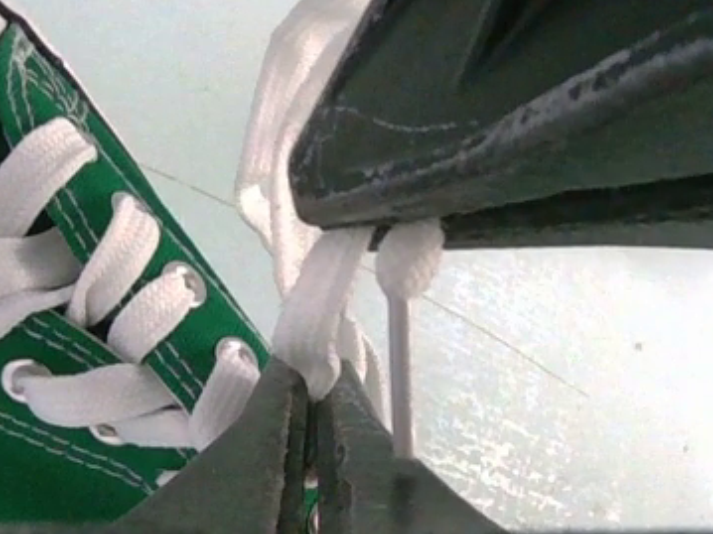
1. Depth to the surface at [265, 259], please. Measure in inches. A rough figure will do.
9 inches
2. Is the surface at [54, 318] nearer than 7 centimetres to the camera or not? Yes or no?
no
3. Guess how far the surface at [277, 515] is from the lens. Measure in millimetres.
80 millimetres
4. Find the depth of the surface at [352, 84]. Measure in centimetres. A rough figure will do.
10 centimetres
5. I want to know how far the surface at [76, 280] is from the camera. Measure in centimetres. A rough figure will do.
15 centimetres
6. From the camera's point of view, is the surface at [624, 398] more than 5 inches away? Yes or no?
yes
